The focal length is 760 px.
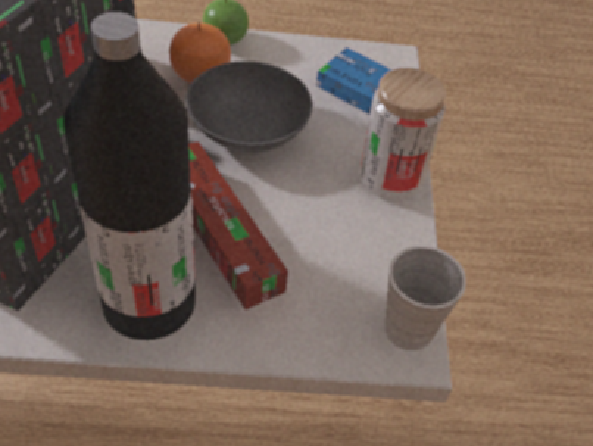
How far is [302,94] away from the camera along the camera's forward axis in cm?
89.6

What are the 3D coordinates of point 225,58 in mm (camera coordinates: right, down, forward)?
(-84, -196, 915)

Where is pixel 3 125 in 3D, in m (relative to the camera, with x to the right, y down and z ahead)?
(-0.224, -0.074, 0.592)

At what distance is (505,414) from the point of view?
1.431 metres

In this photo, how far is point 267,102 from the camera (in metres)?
0.922

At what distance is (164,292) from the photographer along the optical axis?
658 mm

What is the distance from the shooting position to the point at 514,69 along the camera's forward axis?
7.008ft

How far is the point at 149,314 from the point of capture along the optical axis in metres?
0.674

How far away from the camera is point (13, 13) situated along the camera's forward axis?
1.834 feet

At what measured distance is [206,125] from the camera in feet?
2.887

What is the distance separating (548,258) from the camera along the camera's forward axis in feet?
5.551

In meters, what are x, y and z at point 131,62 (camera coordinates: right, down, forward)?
(-0.108, -0.105, 0.507)

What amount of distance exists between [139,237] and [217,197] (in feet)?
0.629
